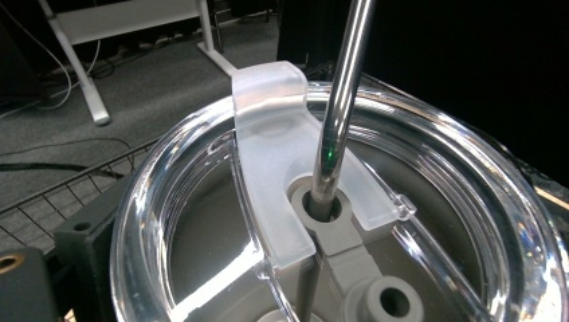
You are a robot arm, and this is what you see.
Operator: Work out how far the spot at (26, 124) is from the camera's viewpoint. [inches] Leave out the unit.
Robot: 54.9
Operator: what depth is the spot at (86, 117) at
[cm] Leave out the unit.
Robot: 143.9
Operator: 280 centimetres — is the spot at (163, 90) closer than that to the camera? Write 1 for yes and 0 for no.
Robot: 1
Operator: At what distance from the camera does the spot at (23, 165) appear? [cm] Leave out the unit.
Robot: 120.8
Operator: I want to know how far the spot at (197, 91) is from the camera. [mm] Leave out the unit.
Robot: 1605
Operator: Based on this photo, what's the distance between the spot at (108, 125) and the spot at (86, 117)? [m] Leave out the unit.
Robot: 0.146
